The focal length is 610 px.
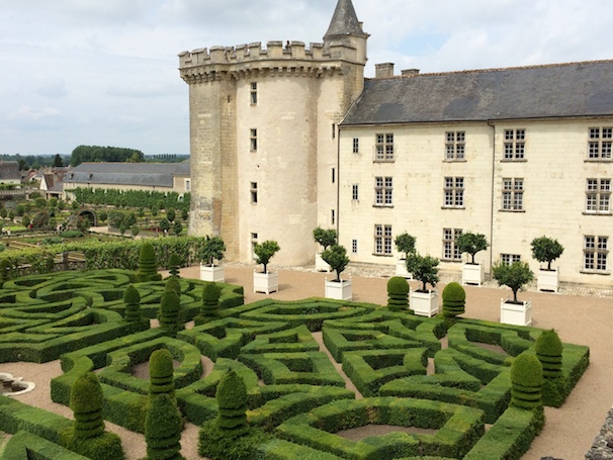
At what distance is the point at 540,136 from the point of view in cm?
3133

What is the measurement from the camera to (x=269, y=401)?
1481 centimetres

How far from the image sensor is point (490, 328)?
21.8 m

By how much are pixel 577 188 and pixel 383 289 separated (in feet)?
35.5

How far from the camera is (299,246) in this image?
37.9 meters

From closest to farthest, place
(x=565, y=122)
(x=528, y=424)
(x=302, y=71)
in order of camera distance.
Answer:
(x=528, y=424) → (x=565, y=122) → (x=302, y=71)

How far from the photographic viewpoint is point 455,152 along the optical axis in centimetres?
3370

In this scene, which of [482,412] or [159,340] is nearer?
[482,412]

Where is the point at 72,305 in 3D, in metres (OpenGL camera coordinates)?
(-9.45, -3.06, -24.24)

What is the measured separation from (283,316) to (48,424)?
429 inches

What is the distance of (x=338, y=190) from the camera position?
37408 mm

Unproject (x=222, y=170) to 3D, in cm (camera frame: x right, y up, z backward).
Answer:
(-538, 380, -3848)

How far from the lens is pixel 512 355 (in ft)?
65.2

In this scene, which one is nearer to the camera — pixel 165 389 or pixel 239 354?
pixel 165 389

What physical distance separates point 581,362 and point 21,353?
56.5 feet

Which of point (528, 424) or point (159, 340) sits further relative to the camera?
point (159, 340)

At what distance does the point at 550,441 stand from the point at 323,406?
5237 millimetres

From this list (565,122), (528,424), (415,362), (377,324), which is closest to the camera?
(528,424)

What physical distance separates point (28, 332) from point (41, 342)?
1.48m

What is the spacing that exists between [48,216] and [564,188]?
156ft

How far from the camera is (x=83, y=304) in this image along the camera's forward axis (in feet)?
79.3

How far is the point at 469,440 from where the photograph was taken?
44.0 ft

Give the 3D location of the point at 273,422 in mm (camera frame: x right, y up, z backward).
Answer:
(-765, -4444, -14094)
